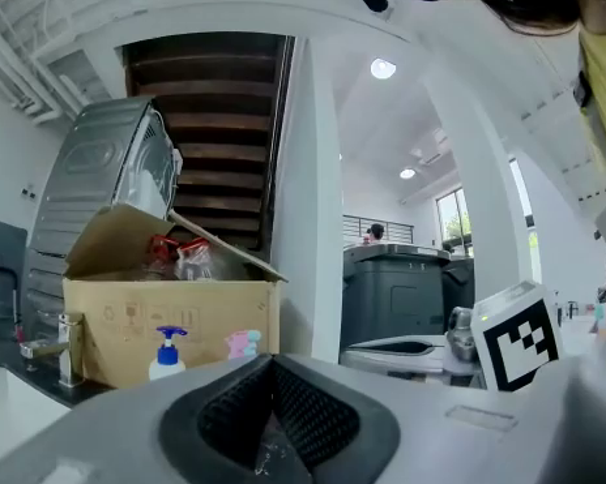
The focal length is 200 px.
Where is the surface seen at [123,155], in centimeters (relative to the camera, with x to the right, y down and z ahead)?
(-72.8, -38.9, 59.3)

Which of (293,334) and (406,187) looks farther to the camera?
(406,187)

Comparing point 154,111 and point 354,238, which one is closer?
point 154,111

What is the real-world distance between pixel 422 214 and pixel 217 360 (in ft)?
29.158

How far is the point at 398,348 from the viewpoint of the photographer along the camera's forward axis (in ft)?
0.627

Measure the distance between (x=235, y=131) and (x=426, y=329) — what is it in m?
1.846

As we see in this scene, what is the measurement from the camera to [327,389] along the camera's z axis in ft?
0.209

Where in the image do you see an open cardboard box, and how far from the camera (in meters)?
[167,315], 0.295 meters

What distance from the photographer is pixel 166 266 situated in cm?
58.6

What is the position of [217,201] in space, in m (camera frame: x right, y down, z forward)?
(-0.880, -0.440, 1.925)

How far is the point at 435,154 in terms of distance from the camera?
224.46 inches

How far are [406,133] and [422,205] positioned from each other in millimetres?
3487

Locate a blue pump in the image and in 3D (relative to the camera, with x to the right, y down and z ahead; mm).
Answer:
(167, 356), at (-184, 160, 206)

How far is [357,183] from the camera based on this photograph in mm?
7254

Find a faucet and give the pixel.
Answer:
(67, 351)

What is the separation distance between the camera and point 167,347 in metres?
0.213

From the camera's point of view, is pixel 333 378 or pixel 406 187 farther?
pixel 406 187

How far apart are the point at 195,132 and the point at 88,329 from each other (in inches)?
66.95

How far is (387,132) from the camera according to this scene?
516.7 cm

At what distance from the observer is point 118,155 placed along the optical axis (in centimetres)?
58.4
